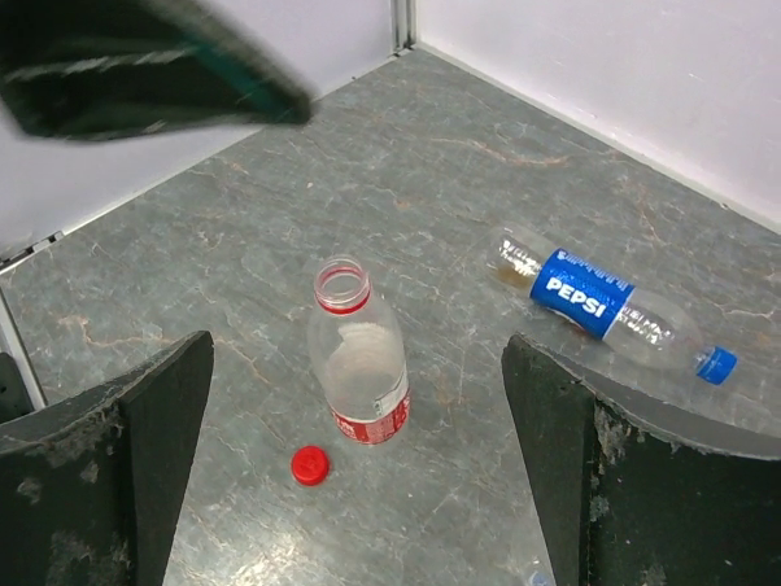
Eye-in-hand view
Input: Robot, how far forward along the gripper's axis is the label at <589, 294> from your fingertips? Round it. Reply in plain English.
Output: Roughly 20 cm.
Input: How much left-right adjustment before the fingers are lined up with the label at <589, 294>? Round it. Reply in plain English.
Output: Probably 21 cm to the right.
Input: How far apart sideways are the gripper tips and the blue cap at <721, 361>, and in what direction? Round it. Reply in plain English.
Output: Best guess: 30 cm to the right.
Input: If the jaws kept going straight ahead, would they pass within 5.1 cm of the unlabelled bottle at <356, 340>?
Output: No.
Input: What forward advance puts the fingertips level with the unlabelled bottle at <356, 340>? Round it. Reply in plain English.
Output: About 8 cm.
